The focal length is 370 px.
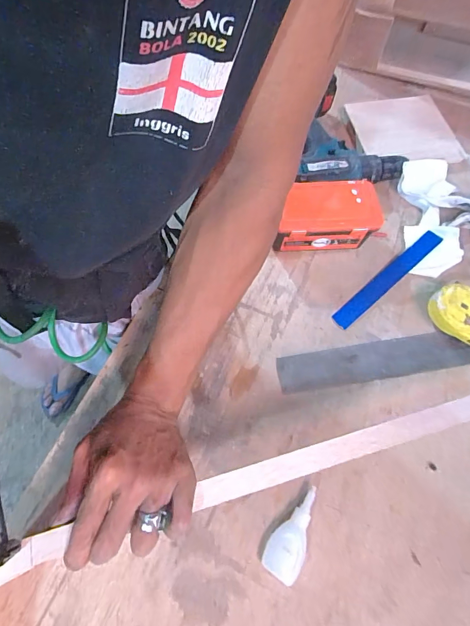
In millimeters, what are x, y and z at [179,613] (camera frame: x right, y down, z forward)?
(-56, 282, 383)

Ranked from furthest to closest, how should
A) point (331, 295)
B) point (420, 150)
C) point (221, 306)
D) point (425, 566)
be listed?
point (420, 150) > point (331, 295) > point (425, 566) > point (221, 306)

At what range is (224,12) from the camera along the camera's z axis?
173 mm

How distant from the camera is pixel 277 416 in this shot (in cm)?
45.7

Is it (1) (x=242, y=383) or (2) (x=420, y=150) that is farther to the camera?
(2) (x=420, y=150)

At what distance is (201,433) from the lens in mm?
444

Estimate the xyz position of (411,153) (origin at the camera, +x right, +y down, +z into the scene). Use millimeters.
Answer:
(283, -261, 596)

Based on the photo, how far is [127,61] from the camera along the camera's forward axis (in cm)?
17.8

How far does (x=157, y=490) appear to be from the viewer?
1.031ft

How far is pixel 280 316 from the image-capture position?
0.504m

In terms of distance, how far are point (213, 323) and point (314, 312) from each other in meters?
0.203

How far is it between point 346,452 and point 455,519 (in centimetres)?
17.1

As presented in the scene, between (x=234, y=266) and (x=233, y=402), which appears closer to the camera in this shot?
(x=234, y=266)

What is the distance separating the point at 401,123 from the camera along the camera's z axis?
628 mm

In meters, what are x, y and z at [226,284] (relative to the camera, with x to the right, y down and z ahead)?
(-0.009, -0.028, 0.334)

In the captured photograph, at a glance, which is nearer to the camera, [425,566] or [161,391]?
[161,391]

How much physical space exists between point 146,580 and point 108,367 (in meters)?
0.219

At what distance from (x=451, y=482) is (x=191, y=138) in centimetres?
44.1

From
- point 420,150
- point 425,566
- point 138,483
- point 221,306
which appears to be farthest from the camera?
point 420,150

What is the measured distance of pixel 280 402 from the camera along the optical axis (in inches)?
18.25

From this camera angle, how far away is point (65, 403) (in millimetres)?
1167

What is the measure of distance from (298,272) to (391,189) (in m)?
0.215

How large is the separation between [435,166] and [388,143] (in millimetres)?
81
